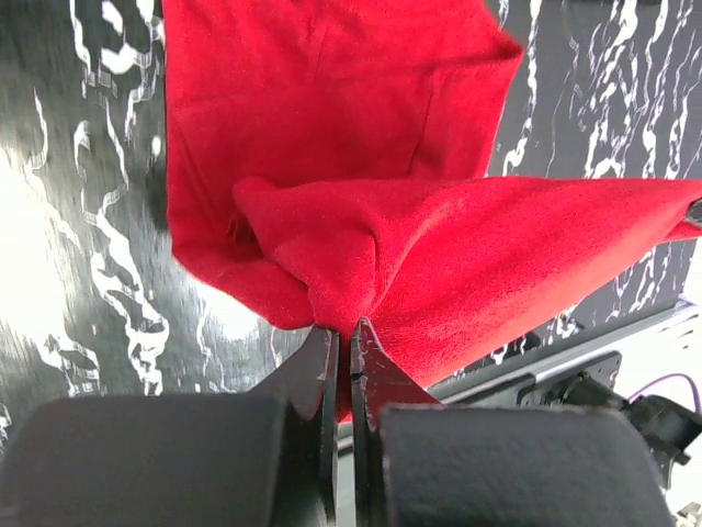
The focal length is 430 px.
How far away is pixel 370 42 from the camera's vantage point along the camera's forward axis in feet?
0.941

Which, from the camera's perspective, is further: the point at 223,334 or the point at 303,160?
the point at 223,334

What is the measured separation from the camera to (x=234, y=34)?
0.818ft

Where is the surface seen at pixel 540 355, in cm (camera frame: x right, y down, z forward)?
(22.9, 10.7, 52.0)

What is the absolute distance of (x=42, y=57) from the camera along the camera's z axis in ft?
0.715

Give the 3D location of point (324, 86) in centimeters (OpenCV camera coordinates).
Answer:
(-1.9, -12.0, 28.2)

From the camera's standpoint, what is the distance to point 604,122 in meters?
0.436

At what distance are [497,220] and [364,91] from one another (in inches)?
6.26

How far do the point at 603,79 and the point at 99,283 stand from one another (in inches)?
18.64

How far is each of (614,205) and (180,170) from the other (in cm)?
24.3

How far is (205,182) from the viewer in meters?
0.265

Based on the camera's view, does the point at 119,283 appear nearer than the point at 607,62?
Yes

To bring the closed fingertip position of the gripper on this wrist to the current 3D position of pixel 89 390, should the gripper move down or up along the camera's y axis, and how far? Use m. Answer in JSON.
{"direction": "down", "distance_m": 0.063}

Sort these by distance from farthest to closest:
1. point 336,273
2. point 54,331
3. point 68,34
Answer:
point 54,331, point 68,34, point 336,273

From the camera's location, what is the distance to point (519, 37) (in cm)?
35.2

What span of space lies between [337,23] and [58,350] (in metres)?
0.273

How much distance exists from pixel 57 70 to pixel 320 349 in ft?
0.741

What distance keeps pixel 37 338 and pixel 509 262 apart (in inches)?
10.79

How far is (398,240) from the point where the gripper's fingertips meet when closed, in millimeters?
35

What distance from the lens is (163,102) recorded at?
24.9cm

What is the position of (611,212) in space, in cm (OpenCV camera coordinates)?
(12.9, -2.7, 21.2)

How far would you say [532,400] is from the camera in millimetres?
534

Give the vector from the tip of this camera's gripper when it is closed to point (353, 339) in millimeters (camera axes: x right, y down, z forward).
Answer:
(2, 0, -35)

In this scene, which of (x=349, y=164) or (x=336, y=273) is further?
(x=349, y=164)

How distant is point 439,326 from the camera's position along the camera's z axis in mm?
162

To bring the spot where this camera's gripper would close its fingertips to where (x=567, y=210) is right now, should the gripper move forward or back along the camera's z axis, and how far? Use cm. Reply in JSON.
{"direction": "forward", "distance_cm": 5.4}

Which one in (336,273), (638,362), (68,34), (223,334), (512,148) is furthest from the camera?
(638,362)
